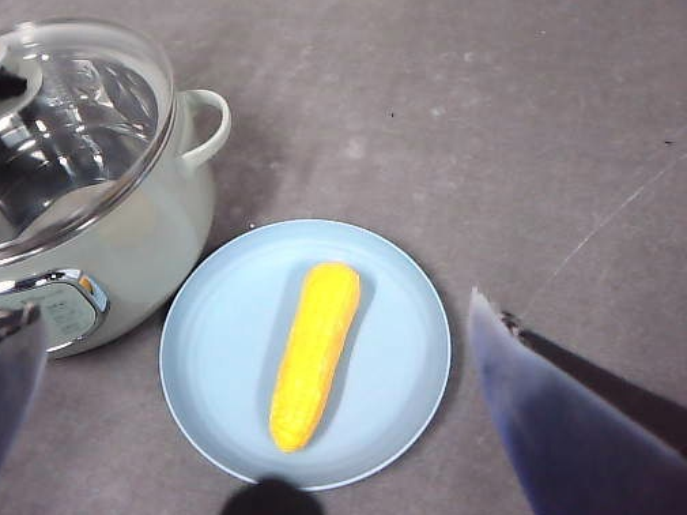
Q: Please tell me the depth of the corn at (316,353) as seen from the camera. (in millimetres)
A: 398 mm
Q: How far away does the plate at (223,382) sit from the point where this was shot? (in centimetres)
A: 43.1 cm
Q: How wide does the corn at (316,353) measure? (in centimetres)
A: 3.7 cm
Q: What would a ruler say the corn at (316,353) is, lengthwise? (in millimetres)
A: 131 mm
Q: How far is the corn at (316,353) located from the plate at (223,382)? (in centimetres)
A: 7.6 cm
